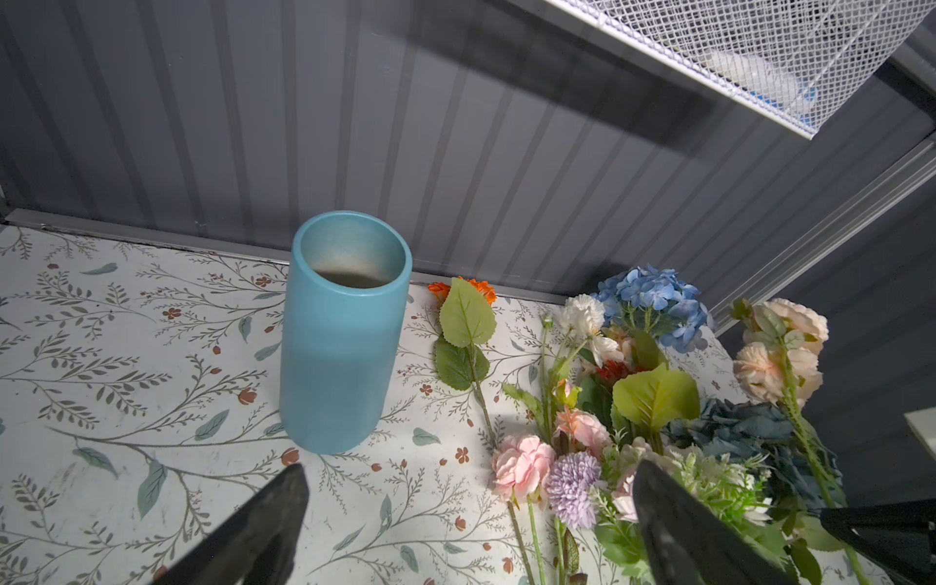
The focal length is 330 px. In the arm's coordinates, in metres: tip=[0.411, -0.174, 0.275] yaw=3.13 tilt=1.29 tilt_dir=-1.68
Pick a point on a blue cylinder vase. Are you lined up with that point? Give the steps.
Blue cylinder vase: at (344, 334)
Where the gripper would land if it went straight down: below the image
Gap right in the image ≈ -0.053 m
Gap up in the image ≈ 0.098 m
Image right, in the arm's axes = (cos(yaw), sin(yaw)) = (cos(3.13), sin(3.13)) = (-1.000, 0.012)
Image up, in the arm's axes = (-sin(yaw), cos(yaw)) = (-0.012, -1.000)
Move = gap right * image right + gap up * image up = -0.053 * (-1.000, 0.012) + 0.098 * (-0.012, -1.000) = (0.052, -0.099) m
Goal = tip + move = (0.411, -0.174) + (0.052, -0.099) = (0.463, -0.273) m
Distance to move = sqrt(0.052^2 + (-0.099)^2) = 0.112 m
Lined up (within 0.02 m)? 0.112 >= 0.02, so no
